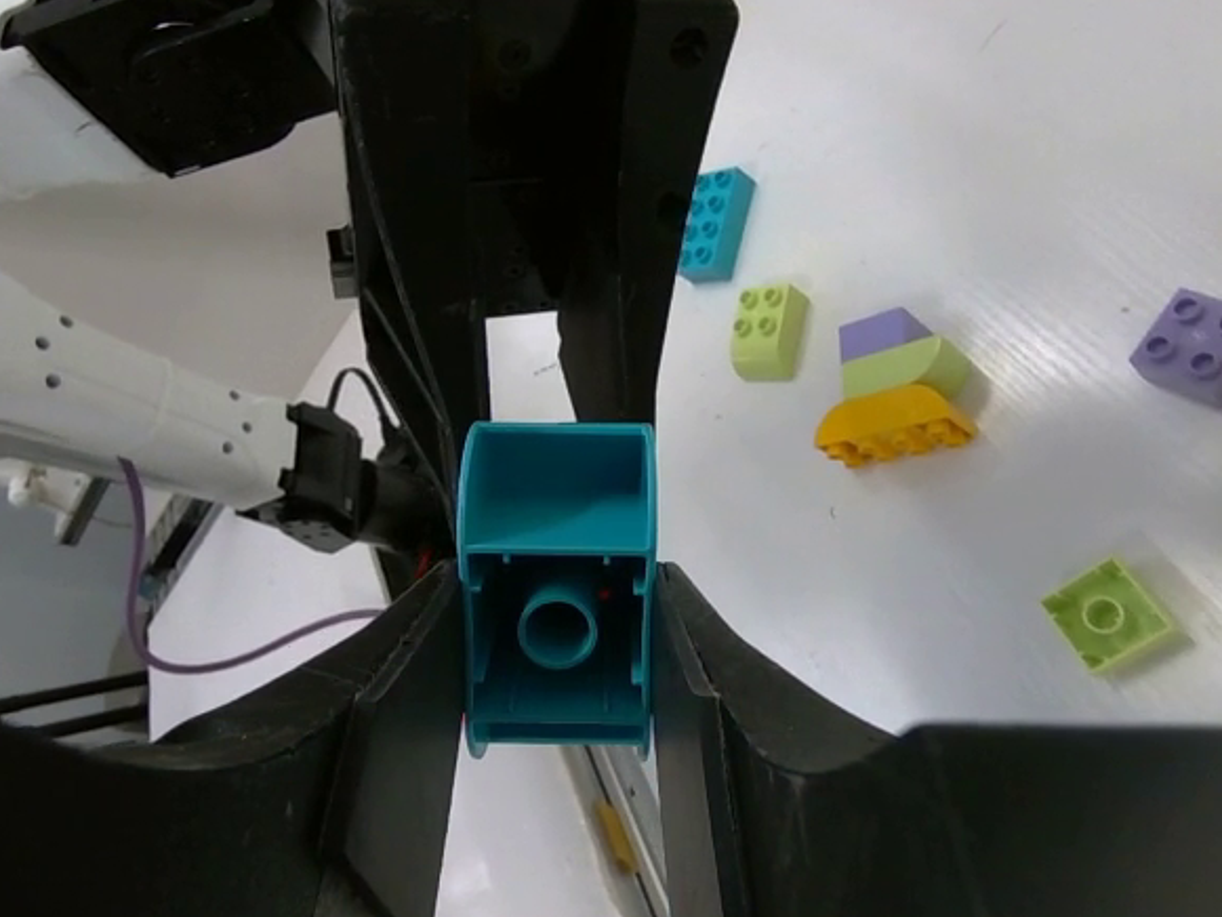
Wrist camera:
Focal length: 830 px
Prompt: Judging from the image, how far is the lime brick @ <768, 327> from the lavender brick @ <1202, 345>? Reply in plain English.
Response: Somewhere around 0.190 metres.

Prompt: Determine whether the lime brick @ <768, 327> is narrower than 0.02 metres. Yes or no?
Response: no

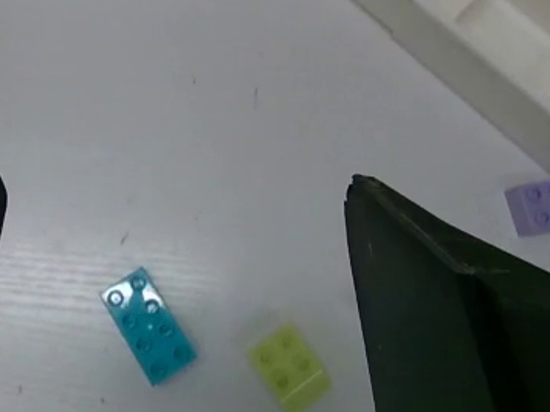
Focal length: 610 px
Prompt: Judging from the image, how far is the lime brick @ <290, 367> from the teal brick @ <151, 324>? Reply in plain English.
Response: Somewhere around 0.086 metres.

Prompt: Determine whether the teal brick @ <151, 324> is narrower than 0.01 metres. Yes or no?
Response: no

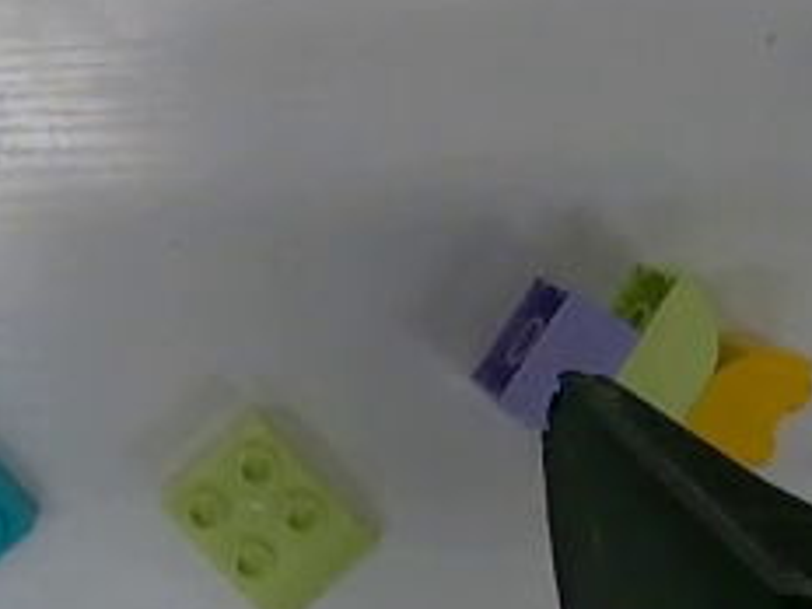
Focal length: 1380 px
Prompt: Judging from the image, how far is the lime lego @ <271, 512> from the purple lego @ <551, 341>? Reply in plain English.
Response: Somewhere around 0.076 metres.

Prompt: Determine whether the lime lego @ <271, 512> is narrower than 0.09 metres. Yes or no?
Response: yes

